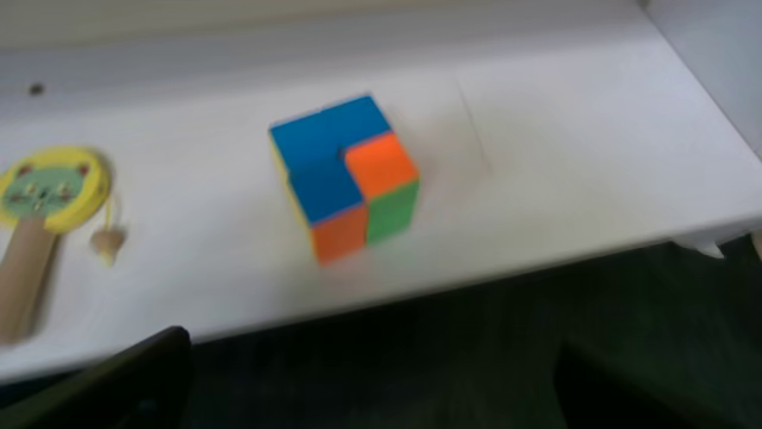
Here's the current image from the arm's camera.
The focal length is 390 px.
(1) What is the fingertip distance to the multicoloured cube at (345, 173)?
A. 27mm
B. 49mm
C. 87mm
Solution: C.
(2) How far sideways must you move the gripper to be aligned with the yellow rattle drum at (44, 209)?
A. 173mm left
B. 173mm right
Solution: A.
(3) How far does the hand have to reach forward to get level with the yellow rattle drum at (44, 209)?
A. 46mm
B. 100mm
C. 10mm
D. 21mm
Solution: B.
